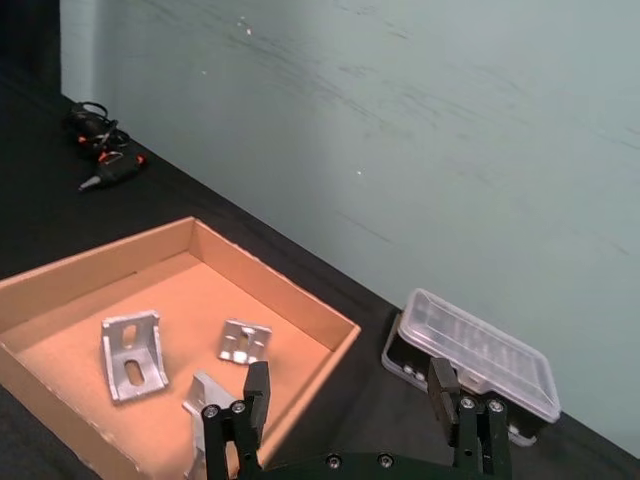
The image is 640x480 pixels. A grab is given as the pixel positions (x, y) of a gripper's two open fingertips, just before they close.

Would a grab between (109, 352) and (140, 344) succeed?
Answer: No

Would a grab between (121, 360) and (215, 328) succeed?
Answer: No

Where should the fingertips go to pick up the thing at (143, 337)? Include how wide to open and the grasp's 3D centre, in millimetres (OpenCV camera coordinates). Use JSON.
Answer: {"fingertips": [[68, 376], [178, 337]], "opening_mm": 75, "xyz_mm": [-130, 78, 268]}

